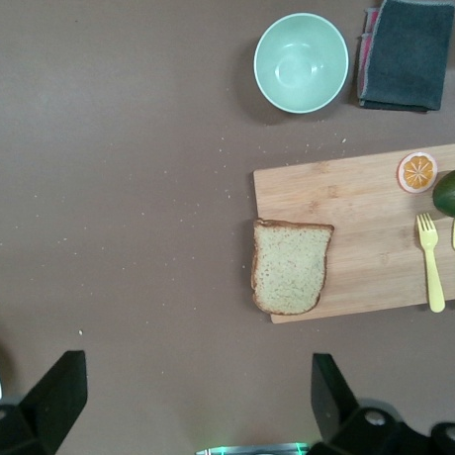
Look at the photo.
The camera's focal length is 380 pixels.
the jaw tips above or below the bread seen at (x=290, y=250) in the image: below
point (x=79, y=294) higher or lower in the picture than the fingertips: higher
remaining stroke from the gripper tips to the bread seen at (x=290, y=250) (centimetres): 39.0
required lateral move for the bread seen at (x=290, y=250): right
